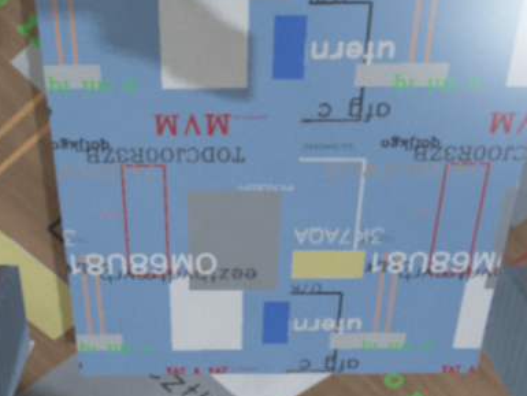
Question: How far am I from the book, measured at the fingertips (cm)? Roughly is fine. Digits only.
Answer: 9

Question: Compute the depth of the spot at (x=181, y=280) in camera coordinates. Give it in cm. Roughly is fine. Digits only.
Answer: 23

Question: Estimate how far the spot at (x=181, y=280) sits to the left or right of the gripper tips. Give it in cm. Roughly is fine. Digits only. Use signs: + is right.
Answer: -2

